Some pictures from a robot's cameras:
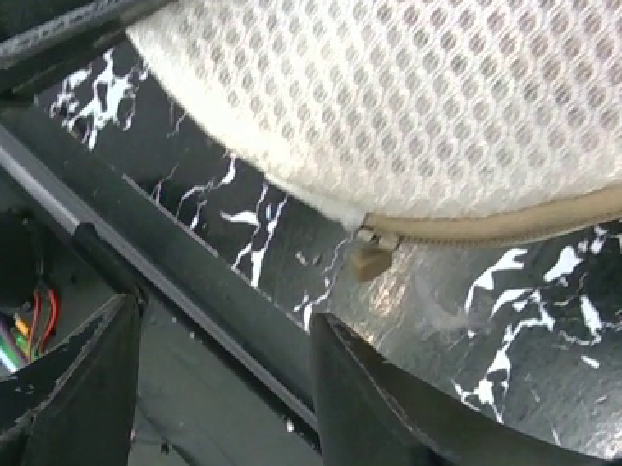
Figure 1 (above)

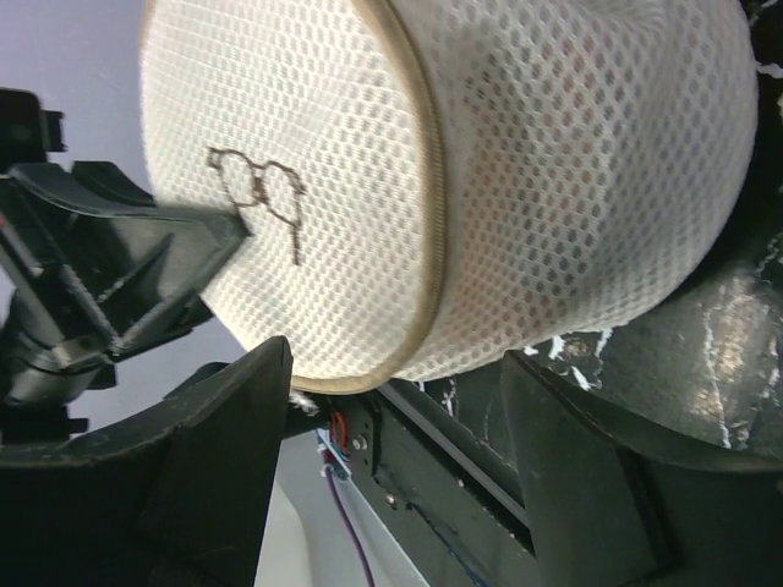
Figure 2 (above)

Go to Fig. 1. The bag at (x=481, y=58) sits 79 mm from the gripper's fingertips.
